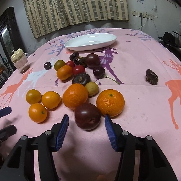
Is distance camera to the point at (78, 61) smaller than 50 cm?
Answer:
yes
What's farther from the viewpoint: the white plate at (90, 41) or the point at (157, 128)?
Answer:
the white plate at (90, 41)
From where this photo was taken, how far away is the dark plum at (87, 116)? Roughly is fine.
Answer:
10 cm
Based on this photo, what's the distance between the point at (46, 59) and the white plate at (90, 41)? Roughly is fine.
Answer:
24 cm
